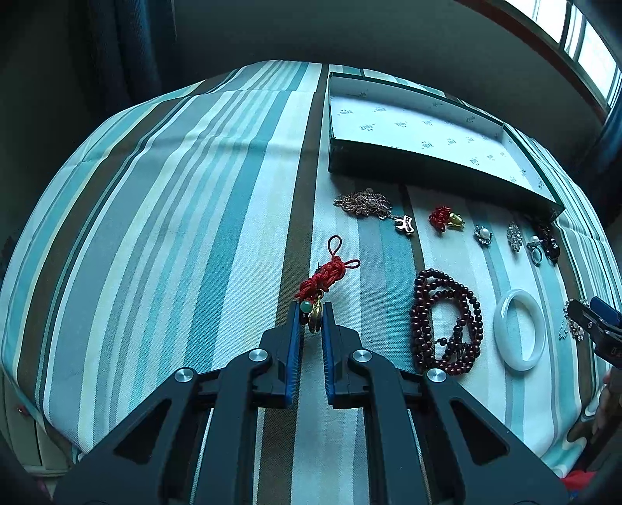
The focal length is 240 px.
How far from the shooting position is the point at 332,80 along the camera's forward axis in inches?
11.13

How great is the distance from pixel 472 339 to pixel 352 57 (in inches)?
28.71

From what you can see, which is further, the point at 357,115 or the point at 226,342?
the point at 357,115

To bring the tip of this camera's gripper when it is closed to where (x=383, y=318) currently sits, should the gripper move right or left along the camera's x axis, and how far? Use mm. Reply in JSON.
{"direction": "right", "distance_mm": 45}

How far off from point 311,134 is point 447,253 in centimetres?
18.0

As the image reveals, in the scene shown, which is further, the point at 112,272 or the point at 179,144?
the point at 179,144

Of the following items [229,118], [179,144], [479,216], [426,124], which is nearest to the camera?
[479,216]

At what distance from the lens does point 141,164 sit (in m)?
0.202

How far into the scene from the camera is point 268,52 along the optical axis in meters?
0.582

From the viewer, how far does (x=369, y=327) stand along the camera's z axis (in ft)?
0.443

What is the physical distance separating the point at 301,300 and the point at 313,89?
38.2 centimetres

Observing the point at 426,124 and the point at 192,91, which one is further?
the point at 192,91

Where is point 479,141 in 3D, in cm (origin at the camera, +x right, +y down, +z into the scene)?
(27.2, -17.7, 28.4)

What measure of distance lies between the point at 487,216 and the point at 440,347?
0.500 ft

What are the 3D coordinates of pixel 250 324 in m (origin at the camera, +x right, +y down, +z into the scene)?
(-0.035, 0.042, 0.131)

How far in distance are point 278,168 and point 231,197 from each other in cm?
5.1

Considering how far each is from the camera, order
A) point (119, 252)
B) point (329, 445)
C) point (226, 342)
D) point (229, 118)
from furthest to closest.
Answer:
point (229, 118), point (119, 252), point (226, 342), point (329, 445)

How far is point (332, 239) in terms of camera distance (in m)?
0.165

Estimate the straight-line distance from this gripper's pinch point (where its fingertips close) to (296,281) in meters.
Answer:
0.025

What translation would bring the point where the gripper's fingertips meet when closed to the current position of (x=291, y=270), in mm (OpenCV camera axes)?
(-12, -23, 21)

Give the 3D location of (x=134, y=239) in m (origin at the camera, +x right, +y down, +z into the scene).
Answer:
(-0.141, -0.010, 0.154)

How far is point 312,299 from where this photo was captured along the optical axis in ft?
0.391

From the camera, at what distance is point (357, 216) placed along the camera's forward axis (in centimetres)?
17.8

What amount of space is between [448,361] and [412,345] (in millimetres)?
27

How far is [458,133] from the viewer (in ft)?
0.933

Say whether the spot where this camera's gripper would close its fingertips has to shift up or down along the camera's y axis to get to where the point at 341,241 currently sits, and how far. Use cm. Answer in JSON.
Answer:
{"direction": "up", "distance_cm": 4.2}

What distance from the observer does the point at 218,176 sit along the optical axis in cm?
19.3
